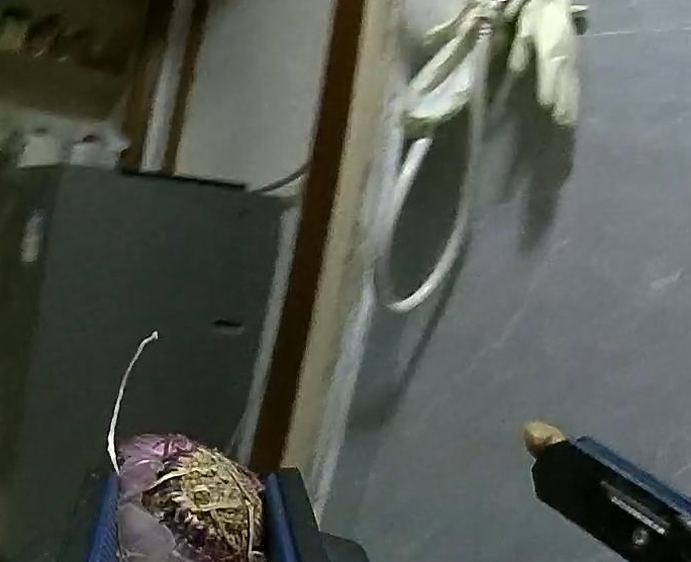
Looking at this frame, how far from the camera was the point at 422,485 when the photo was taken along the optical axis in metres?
0.907

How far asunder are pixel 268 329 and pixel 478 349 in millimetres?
561

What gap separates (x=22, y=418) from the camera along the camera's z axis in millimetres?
958

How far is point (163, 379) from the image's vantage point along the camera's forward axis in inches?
44.90

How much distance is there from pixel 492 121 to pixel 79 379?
0.824 metres

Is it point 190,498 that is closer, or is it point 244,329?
point 190,498

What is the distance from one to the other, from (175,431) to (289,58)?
0.896m

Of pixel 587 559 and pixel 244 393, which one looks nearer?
pixel 587 559

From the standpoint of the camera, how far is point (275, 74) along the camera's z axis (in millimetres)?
1469

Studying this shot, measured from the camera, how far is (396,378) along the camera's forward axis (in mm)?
984

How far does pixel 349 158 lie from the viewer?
37.05 inches

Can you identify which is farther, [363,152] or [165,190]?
[165,190]

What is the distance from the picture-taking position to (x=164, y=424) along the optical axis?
115.1 centimetres

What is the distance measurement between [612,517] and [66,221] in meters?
1.000

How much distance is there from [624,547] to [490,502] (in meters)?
0.733

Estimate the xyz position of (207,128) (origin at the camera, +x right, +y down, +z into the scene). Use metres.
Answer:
(-0.378, -0.436, 1.699)

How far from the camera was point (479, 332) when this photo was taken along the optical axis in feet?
2.903

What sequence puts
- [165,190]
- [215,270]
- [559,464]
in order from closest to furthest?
[559,464] → [165,190] → [215,270]

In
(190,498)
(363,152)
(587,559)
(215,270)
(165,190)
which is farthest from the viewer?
(215,270)

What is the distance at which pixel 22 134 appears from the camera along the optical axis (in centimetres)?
166.7

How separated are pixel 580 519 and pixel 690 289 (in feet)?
2.051

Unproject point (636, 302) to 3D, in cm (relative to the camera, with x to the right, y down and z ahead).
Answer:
(36.6, 2.0, 71.0)

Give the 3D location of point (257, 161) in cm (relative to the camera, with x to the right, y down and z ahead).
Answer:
(-20.6, -28.9, 147.0)
